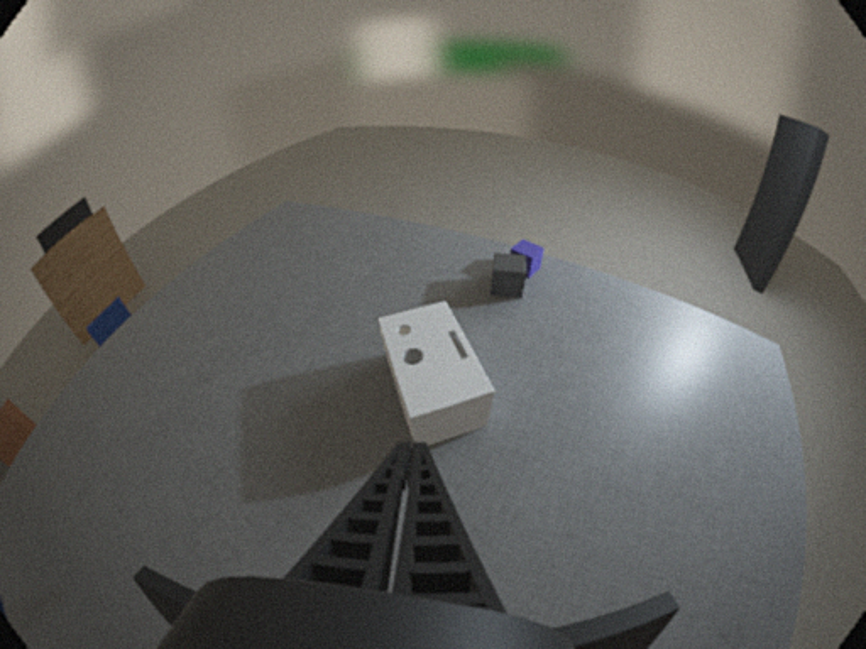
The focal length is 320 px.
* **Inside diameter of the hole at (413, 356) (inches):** 0.7 inches
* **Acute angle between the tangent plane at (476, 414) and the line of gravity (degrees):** 0°
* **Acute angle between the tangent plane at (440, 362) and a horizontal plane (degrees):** 0°
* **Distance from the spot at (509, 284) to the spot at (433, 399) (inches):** 7.5 inches
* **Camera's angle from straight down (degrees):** 45°
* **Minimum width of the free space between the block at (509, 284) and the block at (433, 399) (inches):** 3.4 inches
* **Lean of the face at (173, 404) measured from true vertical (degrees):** 90°
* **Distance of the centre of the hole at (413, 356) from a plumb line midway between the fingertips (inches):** 3.9 inches
